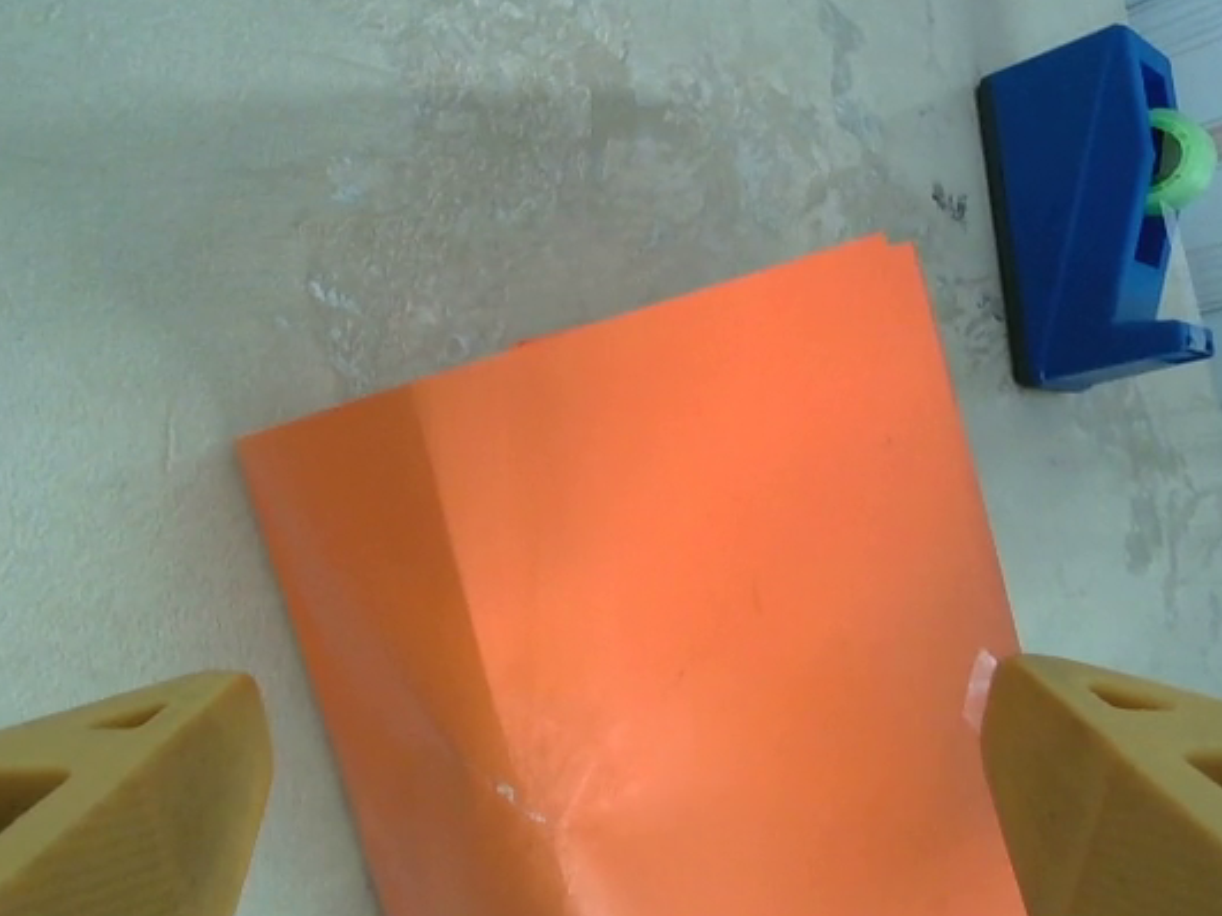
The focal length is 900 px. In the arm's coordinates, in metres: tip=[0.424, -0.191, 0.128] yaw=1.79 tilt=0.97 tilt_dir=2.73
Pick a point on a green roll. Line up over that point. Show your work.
Green roll: pixel (1188, 150)
Spot straight below the gripper: (247, 662)
Error right in the picture ≈ 0.344 m
Error up in the picture ≈ 0.205 m
Picture right, in the arm's axes = (cos(yaw), sin(yaw)) = (cos(1.79), sin(1.79)) = (-0.217, 0.976)
Picture up, in the arm's axes = (-sin(yaw), cos(yaw)) = (-0.976, -0.217)
Move = error right × picture right + error up × picture up = 0.344 × (-0.217, 0.976) + 0.205 × (-0.976, -0.217) = (-0.275, 0.291) m
Goal = tip + move = (0.424, -0.191) + (-0.275, 0.291) = (0.149, 0.100) m
Length of the move = √((-0.275)² + 0.291²) = 0.400 m
Lined up already (within 0.02 m)? 0.400 ≥ 0.02, so no
